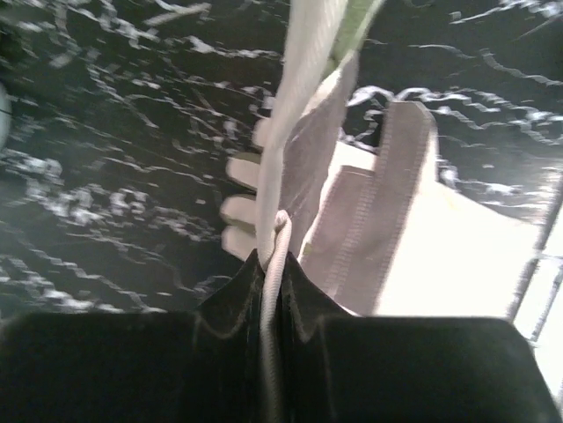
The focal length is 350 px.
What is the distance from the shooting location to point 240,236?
328 millimetres

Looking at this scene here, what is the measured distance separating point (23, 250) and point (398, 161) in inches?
17.31

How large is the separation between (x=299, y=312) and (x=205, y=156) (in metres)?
0.299

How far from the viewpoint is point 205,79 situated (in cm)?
36.5

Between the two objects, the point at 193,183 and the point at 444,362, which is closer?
the point at 444,362

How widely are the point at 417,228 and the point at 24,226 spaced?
0.448m

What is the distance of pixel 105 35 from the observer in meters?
0.410

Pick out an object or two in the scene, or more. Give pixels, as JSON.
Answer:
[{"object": "glove", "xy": [299, 106]}]

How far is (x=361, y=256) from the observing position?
11.61 inches

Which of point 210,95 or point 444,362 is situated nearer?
point 444,362

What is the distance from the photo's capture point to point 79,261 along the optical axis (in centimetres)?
39.1

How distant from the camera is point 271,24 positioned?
1.147 feet

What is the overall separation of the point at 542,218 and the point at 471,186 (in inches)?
2.24

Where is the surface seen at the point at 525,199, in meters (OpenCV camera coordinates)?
(0.201, -0.012, 0.273)

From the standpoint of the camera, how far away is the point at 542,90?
27.7 centimetres

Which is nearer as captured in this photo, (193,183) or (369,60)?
(369,60)

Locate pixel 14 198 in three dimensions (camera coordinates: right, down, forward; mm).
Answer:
(-327, -20, 429)

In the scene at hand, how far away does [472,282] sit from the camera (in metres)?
0.274
